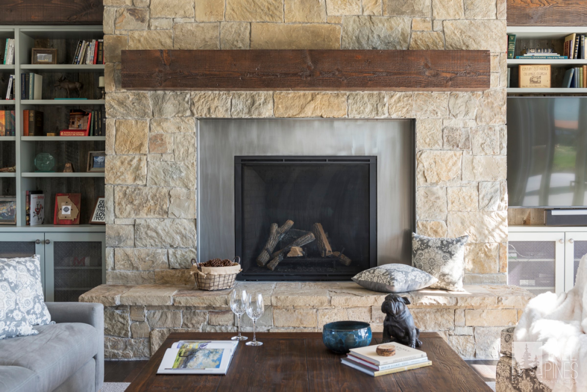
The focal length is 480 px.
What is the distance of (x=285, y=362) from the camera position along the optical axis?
1740 millimetres

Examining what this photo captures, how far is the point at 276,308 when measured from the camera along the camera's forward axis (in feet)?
9.96

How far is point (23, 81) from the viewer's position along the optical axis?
11.9 ft

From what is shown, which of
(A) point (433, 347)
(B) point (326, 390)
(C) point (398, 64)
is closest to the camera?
(B) point (326, 390)

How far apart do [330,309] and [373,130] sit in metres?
1.29

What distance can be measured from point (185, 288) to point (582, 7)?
3528 mm

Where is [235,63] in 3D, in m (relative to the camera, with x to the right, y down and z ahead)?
(-0.38, -0.87, 3.12)

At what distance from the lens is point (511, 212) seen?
3834mm

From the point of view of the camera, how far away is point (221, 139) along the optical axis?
3389mm

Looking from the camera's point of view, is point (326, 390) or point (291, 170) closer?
point (326, 390)

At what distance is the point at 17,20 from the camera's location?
3541mm

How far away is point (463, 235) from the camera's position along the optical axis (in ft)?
10.8

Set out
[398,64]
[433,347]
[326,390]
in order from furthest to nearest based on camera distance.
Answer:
[398,64] > [433,347] > [326,390]

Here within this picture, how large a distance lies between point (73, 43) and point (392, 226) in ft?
9.55

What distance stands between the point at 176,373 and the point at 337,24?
252 cm

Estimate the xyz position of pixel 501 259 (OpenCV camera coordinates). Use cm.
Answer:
(144, 44, 331)

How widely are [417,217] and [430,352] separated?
159 centimetres

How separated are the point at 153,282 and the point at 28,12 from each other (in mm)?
2211

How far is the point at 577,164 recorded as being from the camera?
3564 millimetres

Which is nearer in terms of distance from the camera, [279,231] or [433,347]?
[433,347]

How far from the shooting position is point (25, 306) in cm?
226

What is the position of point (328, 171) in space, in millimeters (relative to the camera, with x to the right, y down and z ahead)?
(254, -178, 3449)
